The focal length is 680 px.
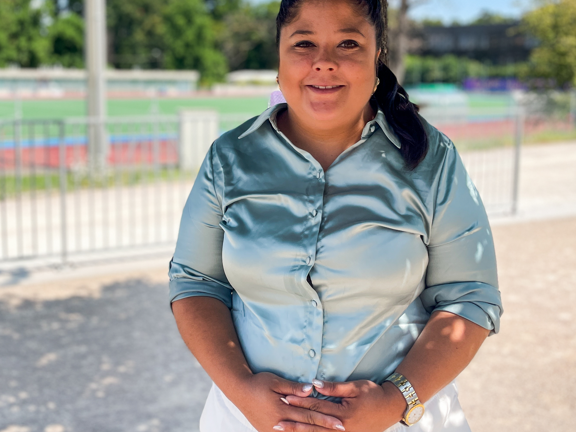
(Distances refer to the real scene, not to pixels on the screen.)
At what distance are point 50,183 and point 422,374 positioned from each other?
11054mm

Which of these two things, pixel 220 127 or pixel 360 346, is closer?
pixel 360 346

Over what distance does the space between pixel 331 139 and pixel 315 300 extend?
1.46ft

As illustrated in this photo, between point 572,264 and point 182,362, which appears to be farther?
point 572,264

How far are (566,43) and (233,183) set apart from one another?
23.7 metres

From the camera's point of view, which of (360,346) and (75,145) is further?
(75,145)

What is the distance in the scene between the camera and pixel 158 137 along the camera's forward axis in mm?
9571

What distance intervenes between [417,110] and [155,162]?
7.80 metres

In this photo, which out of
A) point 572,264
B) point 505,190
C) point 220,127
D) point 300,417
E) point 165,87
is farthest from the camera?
point 165,87

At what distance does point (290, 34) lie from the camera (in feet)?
5.88

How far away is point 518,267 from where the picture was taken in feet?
23.8

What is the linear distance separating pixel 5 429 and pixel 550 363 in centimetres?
352

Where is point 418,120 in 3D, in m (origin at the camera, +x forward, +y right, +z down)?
(1.83, 0.35, -0.26)

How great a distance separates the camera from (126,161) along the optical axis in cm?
1659

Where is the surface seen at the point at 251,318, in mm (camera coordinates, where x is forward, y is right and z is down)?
(1882, -101, 282)

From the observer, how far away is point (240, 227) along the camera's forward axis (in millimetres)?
1802

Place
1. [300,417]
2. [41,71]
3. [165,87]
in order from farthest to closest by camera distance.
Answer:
1. [41,71]
2. [165,87]
3. [300,417]

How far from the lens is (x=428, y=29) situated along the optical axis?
73.5m

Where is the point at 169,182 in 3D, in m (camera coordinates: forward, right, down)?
(9.19, -1.61, -0.45)

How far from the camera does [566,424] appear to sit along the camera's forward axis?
3.92 meters

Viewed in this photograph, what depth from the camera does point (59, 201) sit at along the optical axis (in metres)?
10.8

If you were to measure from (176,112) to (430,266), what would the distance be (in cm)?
2679

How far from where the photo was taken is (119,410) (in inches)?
158
